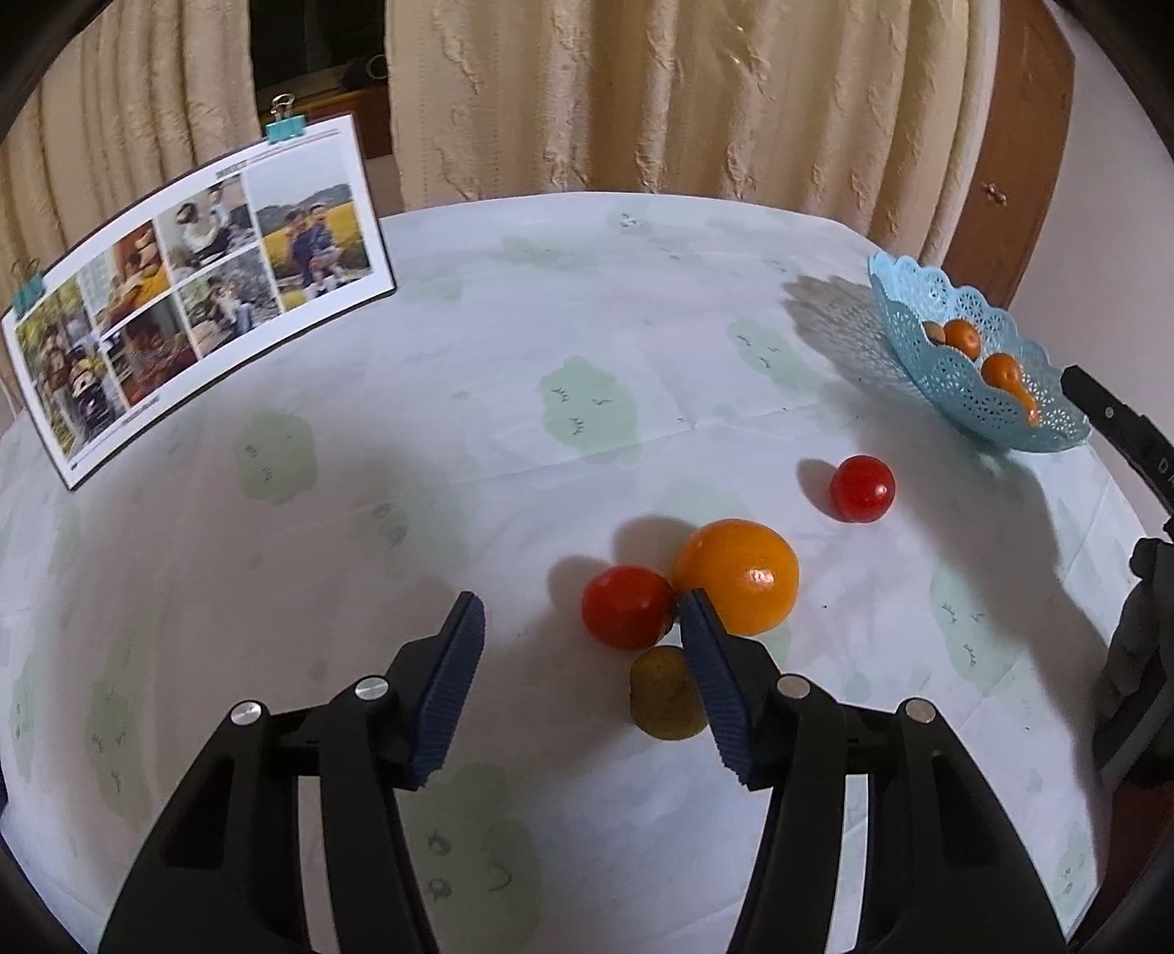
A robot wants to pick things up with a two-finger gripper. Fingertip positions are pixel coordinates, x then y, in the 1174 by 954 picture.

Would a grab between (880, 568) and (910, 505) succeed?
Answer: No

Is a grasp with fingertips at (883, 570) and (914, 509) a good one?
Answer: No

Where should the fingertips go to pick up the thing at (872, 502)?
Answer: [[802, 473], [905, 526]]

